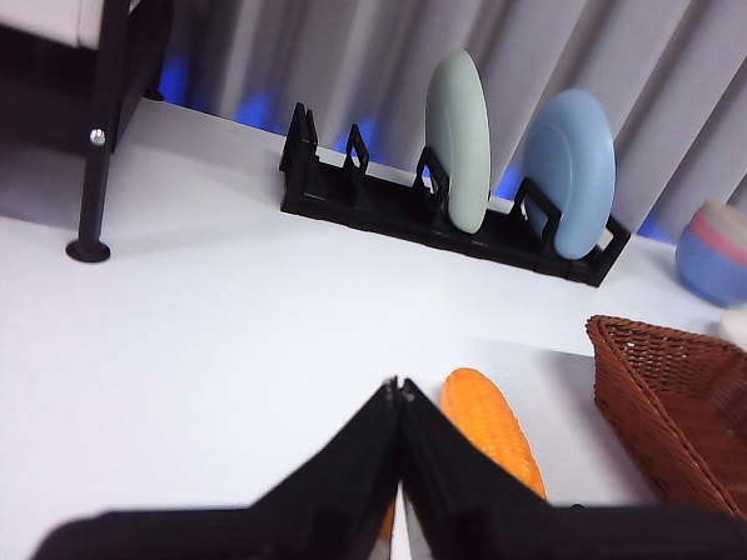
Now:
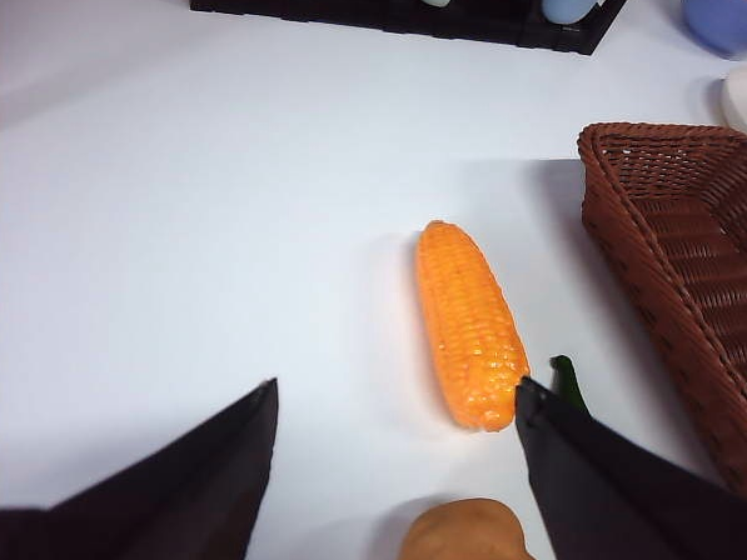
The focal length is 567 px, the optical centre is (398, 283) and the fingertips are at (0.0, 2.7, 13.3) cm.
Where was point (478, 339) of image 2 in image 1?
[496, 451]
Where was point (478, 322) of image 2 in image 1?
[496, 438]
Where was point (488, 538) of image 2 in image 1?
out of view
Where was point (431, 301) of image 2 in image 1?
[454, 421]
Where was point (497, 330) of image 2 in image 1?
[513, 447]
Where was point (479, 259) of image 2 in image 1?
[499, 394]
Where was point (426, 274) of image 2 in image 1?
[450, 402]
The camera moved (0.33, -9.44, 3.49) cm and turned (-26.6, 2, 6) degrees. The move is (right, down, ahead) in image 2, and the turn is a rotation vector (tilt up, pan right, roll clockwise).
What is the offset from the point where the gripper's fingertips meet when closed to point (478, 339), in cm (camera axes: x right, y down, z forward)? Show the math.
Match in image 1: (496, 451)
Lens distortion: small
Corrected for the turn = (496, 451) rotated by (26.6, -2, -6) degrees = (476, 172)
Shift in y = 172 - 339 = -167 px
Pixels from centre = 172 - 283 = -111 px
Depth = (focal length × move down - pixels from centre × move ahead) / shift = (567 × (-9.44) - (-111) × 3.49) / (-167) = (-5352.48 - (-387.39)) / (-167) = -4965.09 / (-167) = 29.7 cm
Right of the camera = (x - centre x) × depth / focal length = (478 - 398) × 29.7 / 567 = 4.2 cm
Down from the camera = (y - centre y) × depth / focal length = (339 - 283) × 29.7 / 567 = 2.9 cm
From the fingertips = (right, down, depth) - fingertips = (4.2, 2.9, 29.7) - (0.0, 2.7, 13.3) = (4.2, 0.2, 16.4) cm
Between the fingers? no
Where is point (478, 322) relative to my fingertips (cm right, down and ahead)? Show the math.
Match in image 1: (496, 438)
Lens distortion: small
Corrected for the turn = (496, 438) rotated by (26.6, -2, -6) degrees = (476, 160)
Shift in y = 160 - 322 = -162 px
Pixels from centre = 160 - 283 = -123 px
Depth = (focal length × move down - pixels from centre × move ahead) / shift = (567 × (-9.44) - (-123) × 3.49) / (-162) = (-5352.48 - (-429.27)) / (-162) = -4923.21 / (-162) = 30.4 cm
Right of the camera = (x - centre x) × depth / focal length = (478 - 398) × 30.4 / 567 = 4.3 cm
Down from the camera = (y - centre y) × depth / focal length = (322 - 283) × 30.4 / 567 = 2.1 cm
From the fingertips = (right, down, depth) - fingertips = (4.3, 2.1, 30.4) - (0.0, 2.7, 13.3) = (4.3, -0.6, 17.1) cm
Between the fingers? no
